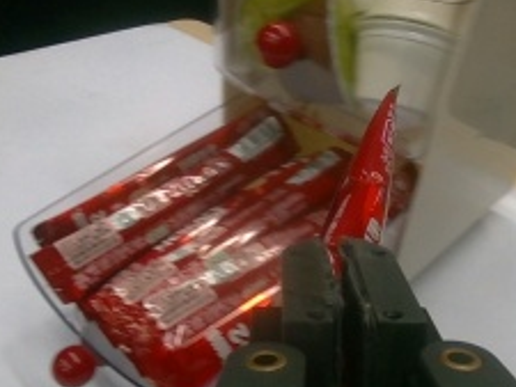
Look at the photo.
Query: I'd like to know the width of the small red knob at (74, 360). (in cm) Format: JSON
Result: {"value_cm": 1.6}
Query: Camera distance of the small red knob at (74, 360)? (in cm) Format: JSON
Result: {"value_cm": 19.6}
